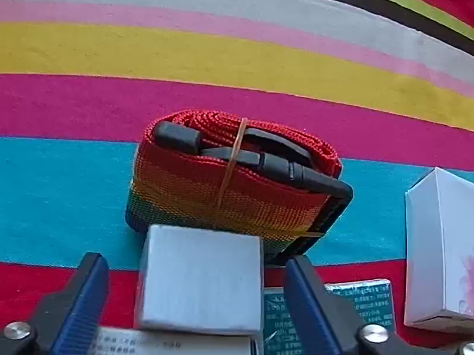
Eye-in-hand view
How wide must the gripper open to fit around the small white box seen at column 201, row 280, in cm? About 4.0 cm
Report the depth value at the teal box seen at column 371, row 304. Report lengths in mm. About 131 mm
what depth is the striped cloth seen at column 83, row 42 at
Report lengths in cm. About 20.0 cm
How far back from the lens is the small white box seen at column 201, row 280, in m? About 0.110 m
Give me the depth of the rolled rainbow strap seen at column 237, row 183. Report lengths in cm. About 11.8 cm
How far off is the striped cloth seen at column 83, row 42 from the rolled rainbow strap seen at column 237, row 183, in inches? About 5.4 in
